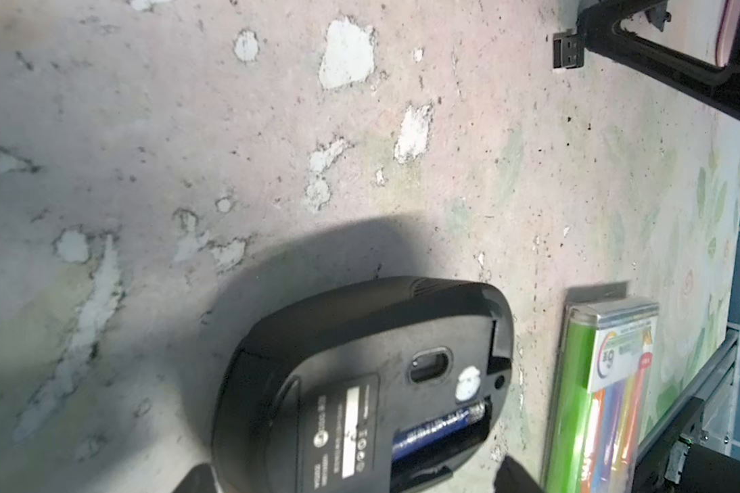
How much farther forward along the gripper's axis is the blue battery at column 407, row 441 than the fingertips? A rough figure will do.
2 centimetres.
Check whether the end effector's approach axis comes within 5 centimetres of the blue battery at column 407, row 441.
Yes.
